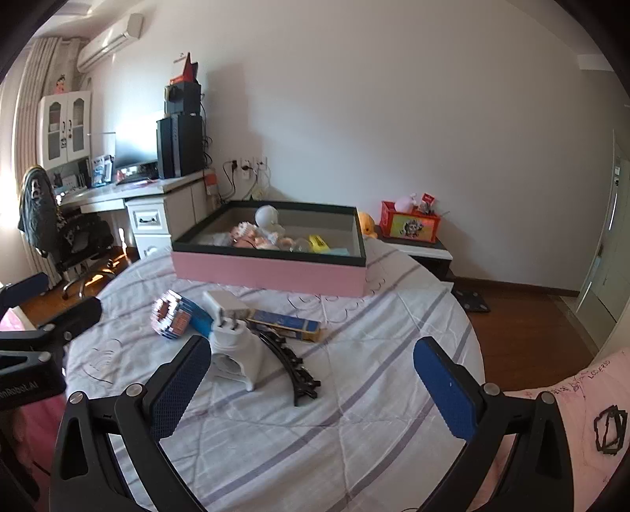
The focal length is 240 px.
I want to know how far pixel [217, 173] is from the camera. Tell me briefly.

Pixel [217, 173] lies at roughly 143.2 centimeters from the camera.

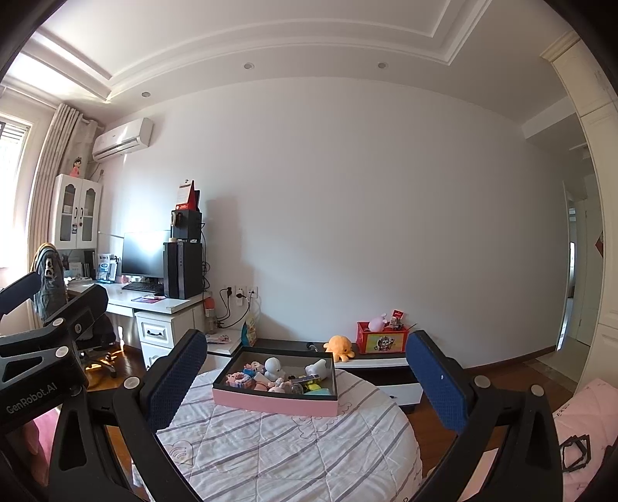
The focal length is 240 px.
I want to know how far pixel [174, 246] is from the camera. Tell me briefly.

Pixel [174, 246] lies at roughly 136.5 centimeters from the camera.

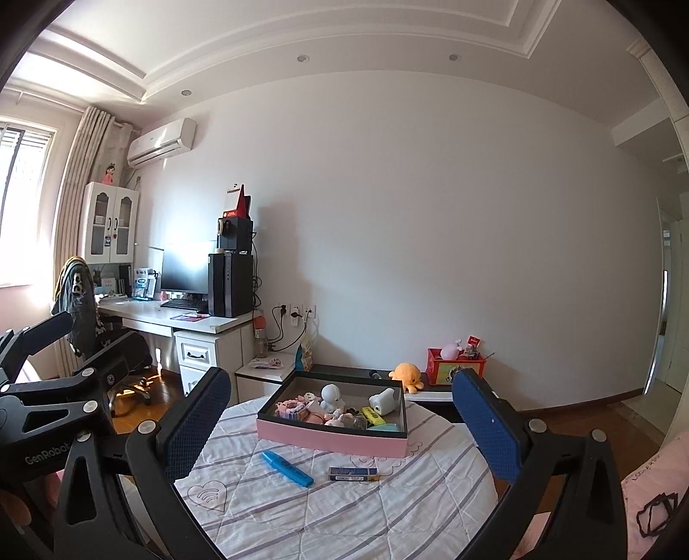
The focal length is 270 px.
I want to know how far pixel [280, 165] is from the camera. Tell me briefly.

Pixel [280, 165] lies at roughly 167.6 centimeters from the camera.

